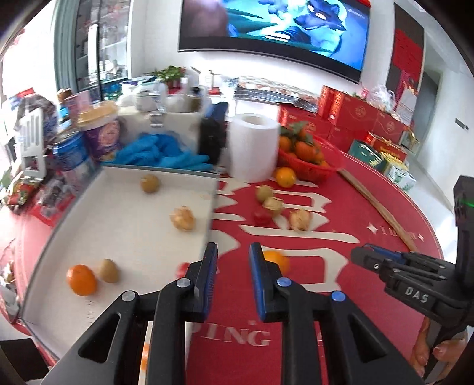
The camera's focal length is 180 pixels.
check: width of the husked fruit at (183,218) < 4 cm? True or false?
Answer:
True.
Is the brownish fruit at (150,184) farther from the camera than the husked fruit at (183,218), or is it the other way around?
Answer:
The brownish fruit.
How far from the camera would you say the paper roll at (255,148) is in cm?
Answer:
Roughly 26.2 cm.
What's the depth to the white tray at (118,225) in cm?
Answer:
Roughly 21.2 cm.
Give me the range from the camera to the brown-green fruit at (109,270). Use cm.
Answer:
Roughly 14.8 cm.
